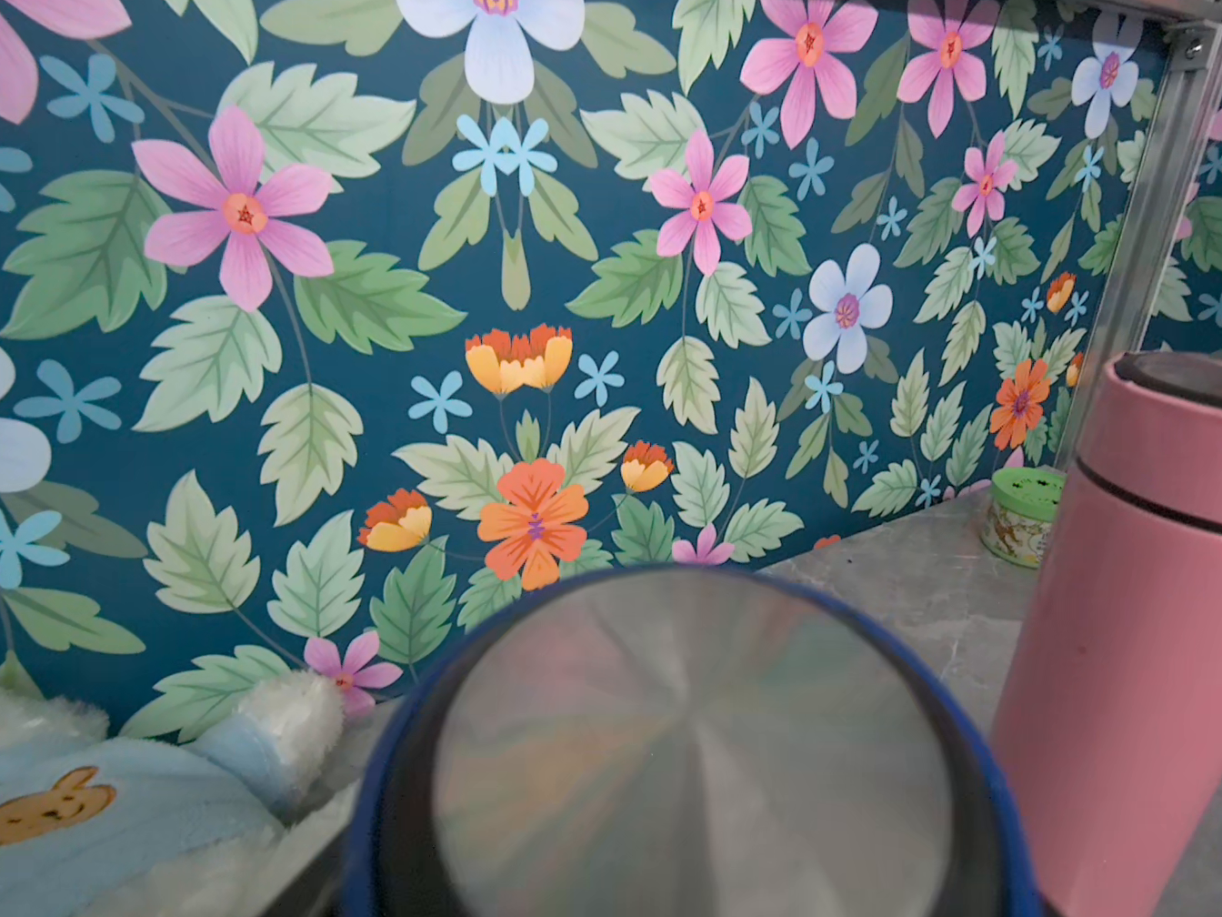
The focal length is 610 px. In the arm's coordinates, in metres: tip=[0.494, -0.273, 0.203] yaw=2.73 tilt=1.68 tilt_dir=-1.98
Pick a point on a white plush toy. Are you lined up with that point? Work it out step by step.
White plush toy: pixel (43, 856)
Spot straight below the gripper: (673, 792)
Gap right in the picture ≈ -0.181 m
Gap up in the picture ≈ 0.054 m (measured parallel to the ground, though from here the point appears below the landing spot)
Picture right, in the arm's axes = (cos(yaw), sin(yaw)) = (cos(2.73), sin(2.73)) = (-0.916, 0.400)
Picture up, in the arm's axes = (-sin(yaw), cos(yaw)) = (-0.400, -0.916)
Move = gap right × picture right + gap up × picture up = -0.181 × (-0.916, 0.400) + 0.054 × (-0.400, -0.916) = (0.144, -0.122) m
New position = tip + move = (0.494, -0.273) + (0.144, -0.122) = (0.638, -0.395) m
Distance to move = √(0.144² + (-0.122)²) = 0.189 m
Lined up (within 0.02 m)? 0.189 ≥ 0.02, so no
